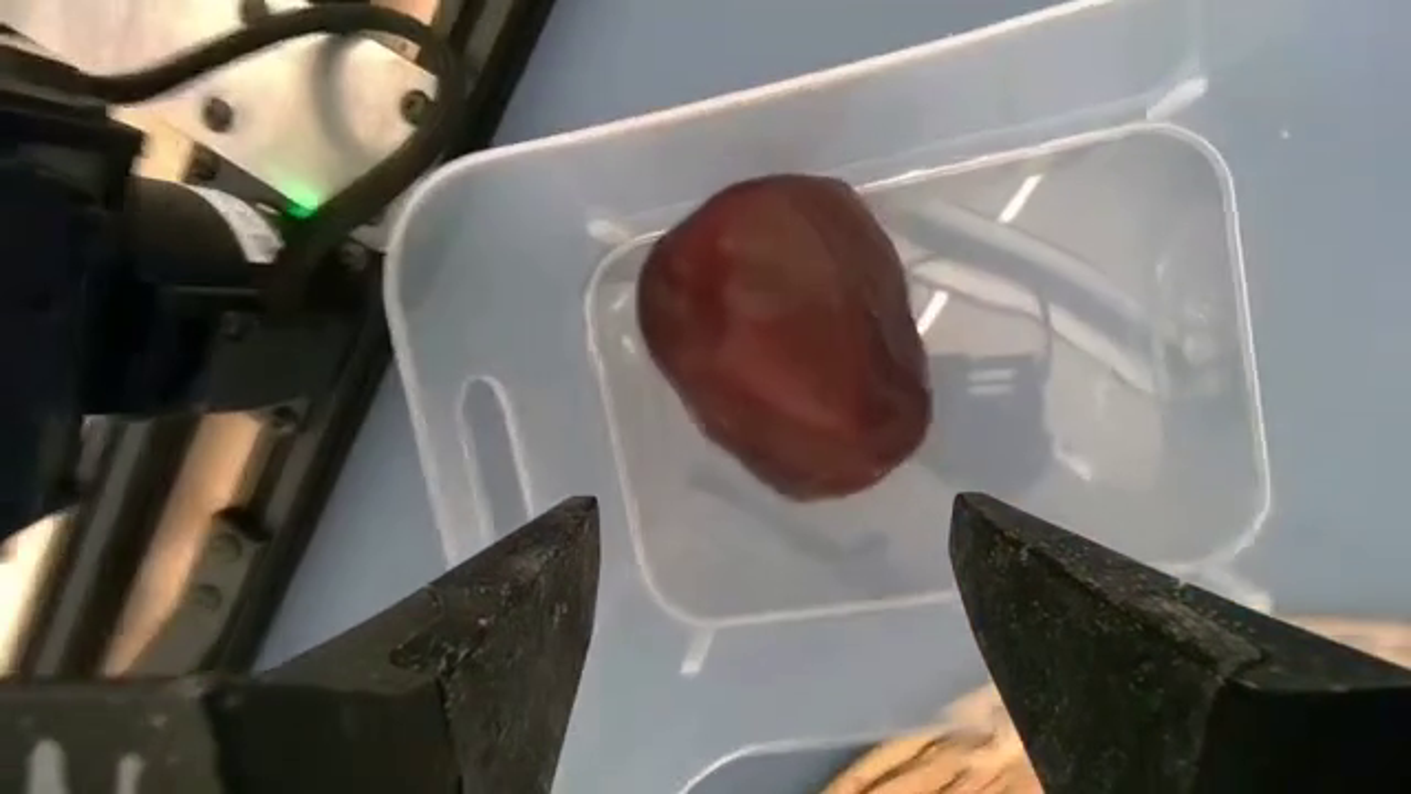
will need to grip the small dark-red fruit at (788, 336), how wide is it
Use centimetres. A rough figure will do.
approximately 5cm
